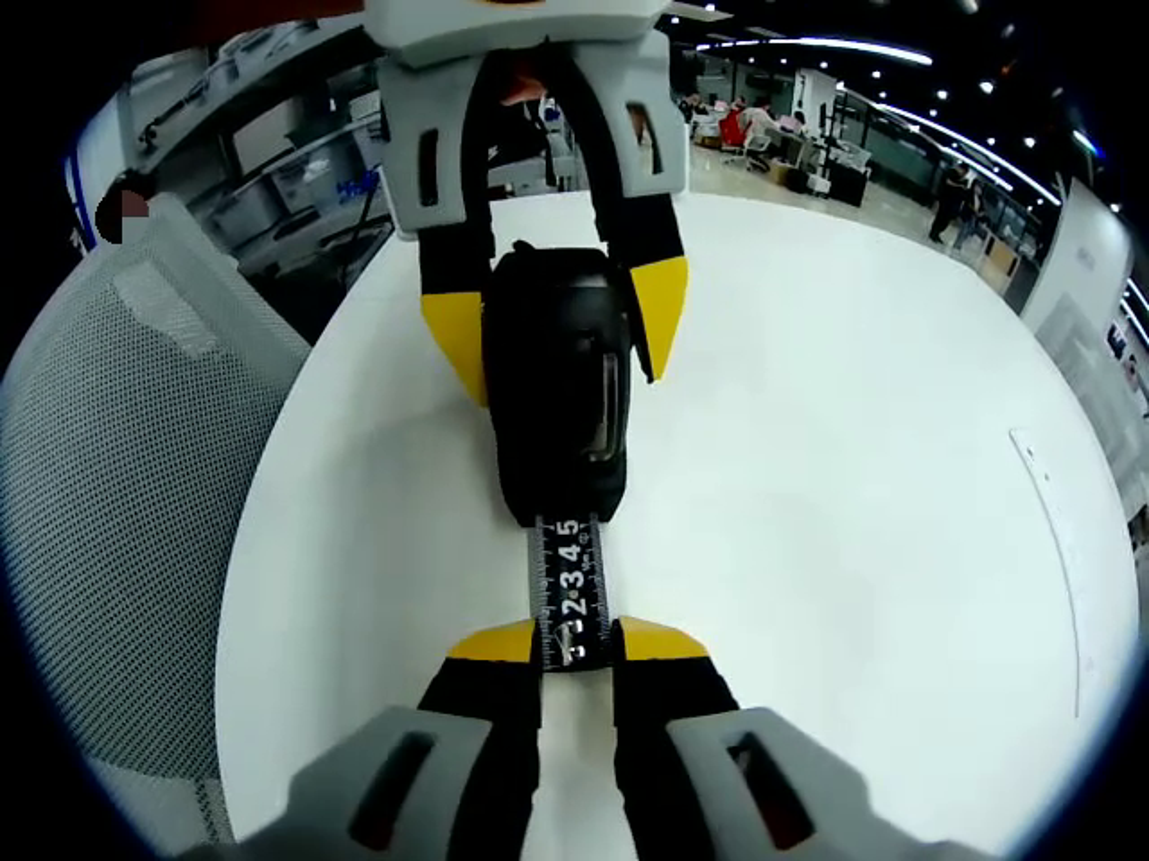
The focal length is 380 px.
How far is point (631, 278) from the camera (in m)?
0.114
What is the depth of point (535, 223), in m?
0.345
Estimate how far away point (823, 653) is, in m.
0.110
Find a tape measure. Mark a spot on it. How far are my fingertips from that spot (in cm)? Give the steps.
Where the fingertips would meet: pixel (592, 617), depth ≈ 12.5 cm
Tape measure: pixel (568, 587), depth ≈ 12.3 cm
Forward = object depth - fingertip depth = 12.3 - 12.5 = -0.2 cm
Right of the fingertips ≈ -0.8 cm
Down from the fingertips ≈ -1.3 cm
Total distance = √(forward² + right² + down²) = √((-0.2)² + (-0.8)² + (-1.3)²) = 1.5 cm
